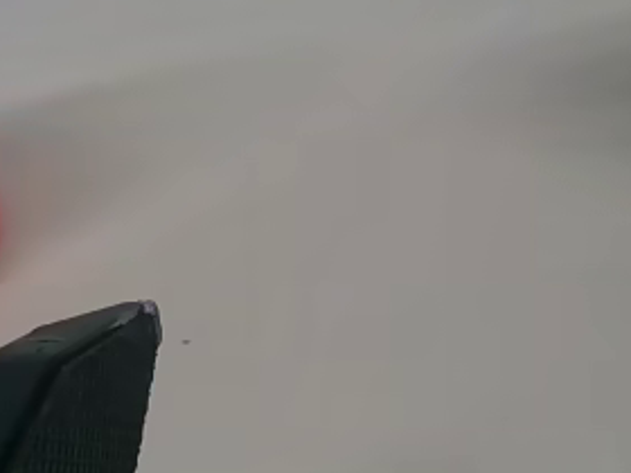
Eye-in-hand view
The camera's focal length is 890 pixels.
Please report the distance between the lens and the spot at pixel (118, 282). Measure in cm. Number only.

23.5

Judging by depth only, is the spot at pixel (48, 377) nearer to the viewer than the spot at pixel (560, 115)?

yes

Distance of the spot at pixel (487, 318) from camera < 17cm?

no

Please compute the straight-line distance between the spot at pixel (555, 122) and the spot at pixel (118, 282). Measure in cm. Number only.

15.2

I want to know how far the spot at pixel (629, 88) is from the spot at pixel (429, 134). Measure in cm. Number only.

8.2

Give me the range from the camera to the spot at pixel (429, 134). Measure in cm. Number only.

28.6

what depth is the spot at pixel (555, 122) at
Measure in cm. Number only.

29.3

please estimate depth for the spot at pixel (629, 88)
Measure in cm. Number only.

31.0

